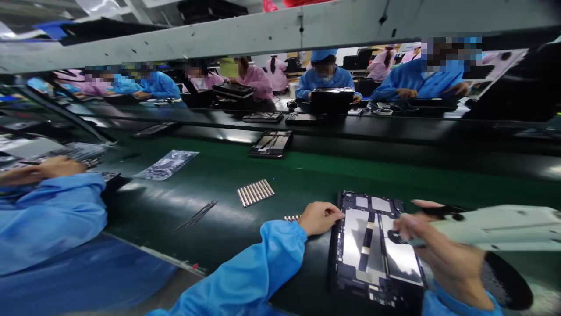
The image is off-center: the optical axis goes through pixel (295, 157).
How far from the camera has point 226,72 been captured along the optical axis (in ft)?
2.62

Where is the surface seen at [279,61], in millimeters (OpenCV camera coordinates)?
(-360, -2783, 2980)

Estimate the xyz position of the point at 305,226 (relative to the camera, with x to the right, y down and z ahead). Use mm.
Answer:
(18, 180, 267)

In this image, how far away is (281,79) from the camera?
3.34 meters

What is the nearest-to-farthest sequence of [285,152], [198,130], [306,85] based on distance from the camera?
[285,152]
[198,130]
[306,85]

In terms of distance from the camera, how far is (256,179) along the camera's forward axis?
1.559 ft

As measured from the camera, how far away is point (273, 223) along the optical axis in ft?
0.92

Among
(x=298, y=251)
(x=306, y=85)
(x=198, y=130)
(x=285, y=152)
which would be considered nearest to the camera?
(x=298, y=251)

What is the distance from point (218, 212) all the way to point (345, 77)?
4.421ft

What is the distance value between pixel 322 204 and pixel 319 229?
66 millimetres

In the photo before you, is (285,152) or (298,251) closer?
(298,251)

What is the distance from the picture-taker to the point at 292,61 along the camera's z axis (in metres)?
3.11

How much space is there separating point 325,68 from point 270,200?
3.570ft

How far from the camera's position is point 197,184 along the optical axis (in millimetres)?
469

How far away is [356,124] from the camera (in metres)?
0.89

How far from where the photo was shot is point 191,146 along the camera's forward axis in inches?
25.87

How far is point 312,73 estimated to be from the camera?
107.0 cm

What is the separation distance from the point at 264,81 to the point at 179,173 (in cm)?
108.3

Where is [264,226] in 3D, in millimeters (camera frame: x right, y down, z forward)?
(-64, 189, 278)

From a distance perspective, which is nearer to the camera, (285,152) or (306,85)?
(285,152)

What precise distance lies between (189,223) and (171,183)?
0.22 meters

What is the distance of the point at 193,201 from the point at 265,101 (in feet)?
3.75
